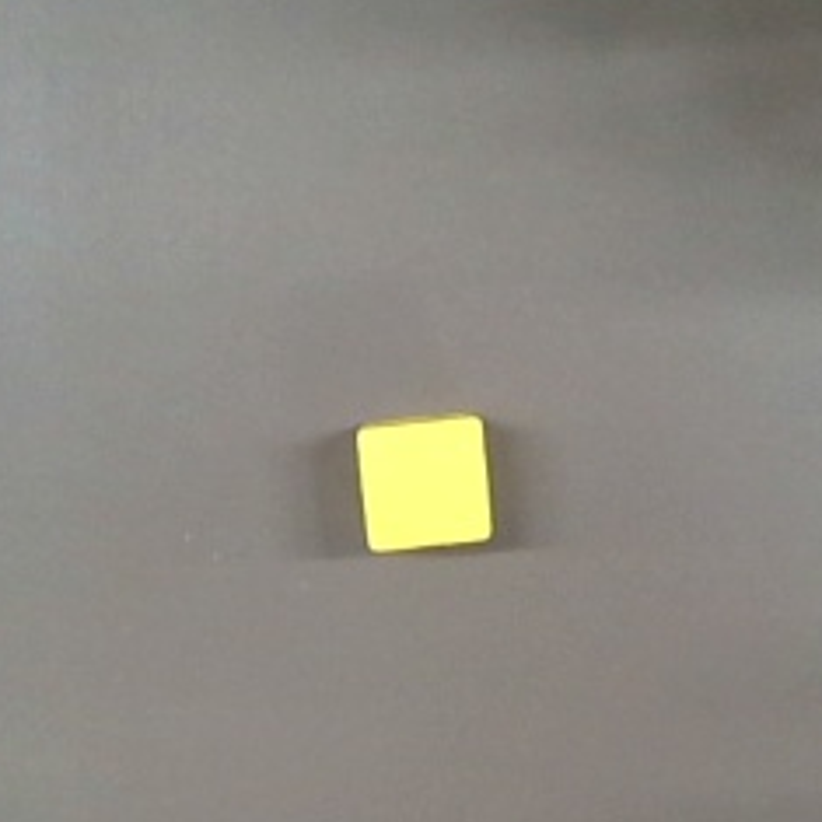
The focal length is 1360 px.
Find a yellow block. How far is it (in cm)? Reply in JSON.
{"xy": [424, 473], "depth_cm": 53.5}
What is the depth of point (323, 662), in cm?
60.0
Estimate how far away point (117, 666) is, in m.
0.60
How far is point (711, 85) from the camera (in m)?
0.56
